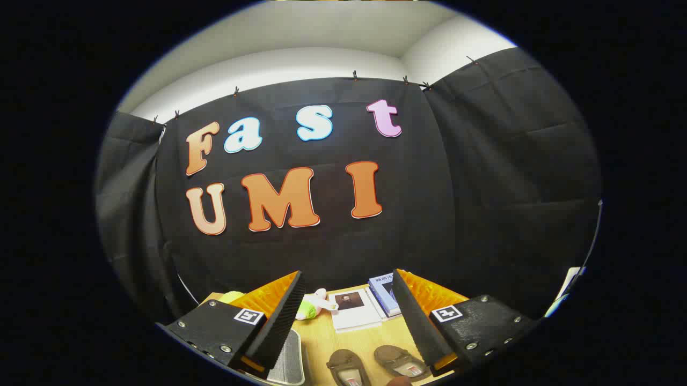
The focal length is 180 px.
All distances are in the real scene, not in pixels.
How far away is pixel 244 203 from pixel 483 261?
132.9 centimetres

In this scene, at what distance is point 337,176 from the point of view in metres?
0.839

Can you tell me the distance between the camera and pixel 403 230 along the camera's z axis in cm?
89.3

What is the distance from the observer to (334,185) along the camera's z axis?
83.4 cm

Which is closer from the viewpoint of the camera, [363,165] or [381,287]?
[381,287]

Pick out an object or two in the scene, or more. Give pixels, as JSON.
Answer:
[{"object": "wooden table", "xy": [322, 343]}]

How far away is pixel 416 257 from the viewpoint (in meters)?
0.892

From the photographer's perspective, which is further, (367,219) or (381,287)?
(367,219)

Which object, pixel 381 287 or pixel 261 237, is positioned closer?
pixel 381 287

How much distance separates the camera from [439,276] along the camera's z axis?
0.912 m

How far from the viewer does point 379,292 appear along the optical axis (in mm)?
529

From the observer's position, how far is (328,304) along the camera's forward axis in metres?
0.493

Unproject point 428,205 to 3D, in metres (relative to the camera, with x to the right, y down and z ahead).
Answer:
(0.447, 0.036, 0.920)

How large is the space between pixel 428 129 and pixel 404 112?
0.197 m

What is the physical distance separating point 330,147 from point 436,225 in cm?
76.7

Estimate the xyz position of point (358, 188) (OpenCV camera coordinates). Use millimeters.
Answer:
(50, -62, 855)

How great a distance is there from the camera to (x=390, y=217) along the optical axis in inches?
34.73

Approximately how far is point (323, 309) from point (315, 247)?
342mm
